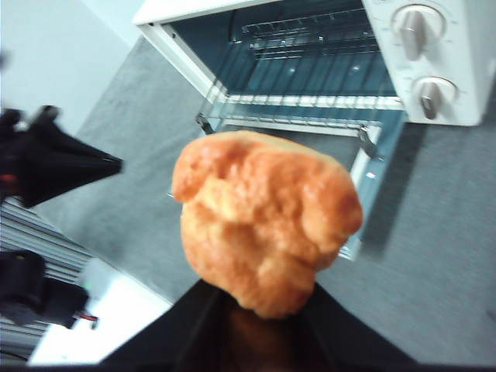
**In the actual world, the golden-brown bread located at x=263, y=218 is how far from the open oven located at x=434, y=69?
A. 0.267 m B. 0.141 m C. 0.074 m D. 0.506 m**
A.

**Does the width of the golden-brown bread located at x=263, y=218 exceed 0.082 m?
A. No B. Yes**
A.

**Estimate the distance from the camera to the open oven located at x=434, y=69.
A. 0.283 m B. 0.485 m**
A.

